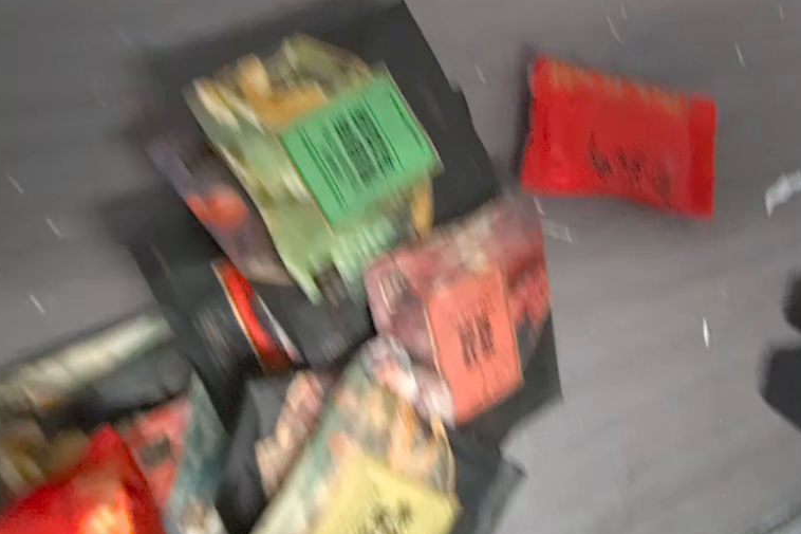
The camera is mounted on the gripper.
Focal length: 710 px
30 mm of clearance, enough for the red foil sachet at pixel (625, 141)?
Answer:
No
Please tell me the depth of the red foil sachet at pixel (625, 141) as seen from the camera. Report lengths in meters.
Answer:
The red foil sachet at pixel (625, 141) sits about 0.317 m away.
